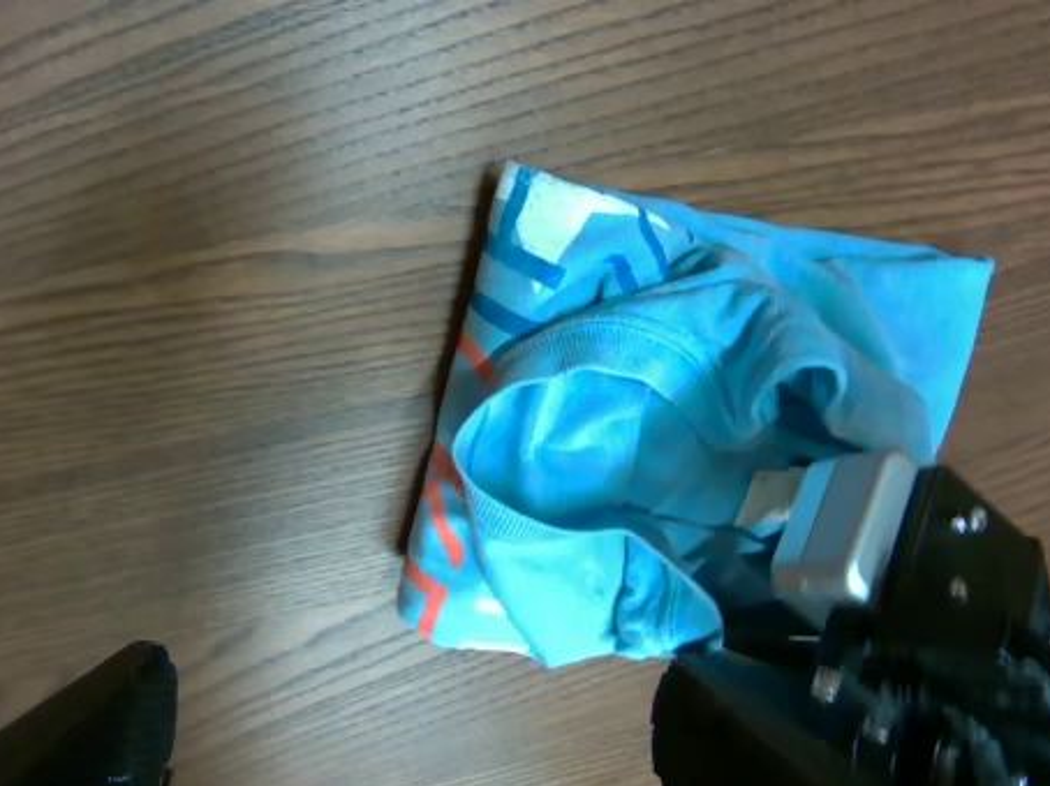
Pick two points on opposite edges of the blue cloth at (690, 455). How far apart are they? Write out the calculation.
Real size ≈ 17.3 cm
Edge pixels: (651, 654), (738, 219)
Apparent size = √((738 − 651)² + (654 − 219)²) = 444 px
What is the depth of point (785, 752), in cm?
6.7
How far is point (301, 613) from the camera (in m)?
0.34
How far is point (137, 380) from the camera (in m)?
0.29
